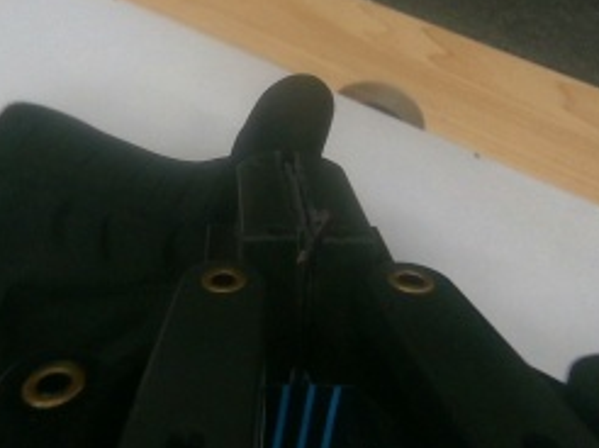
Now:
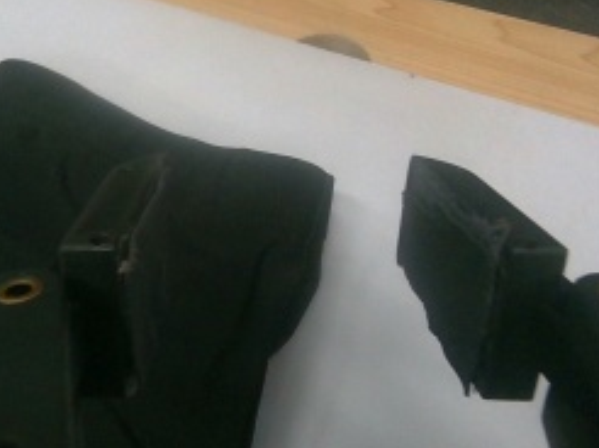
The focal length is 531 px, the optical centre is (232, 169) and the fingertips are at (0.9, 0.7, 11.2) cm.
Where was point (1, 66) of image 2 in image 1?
[9, 112]
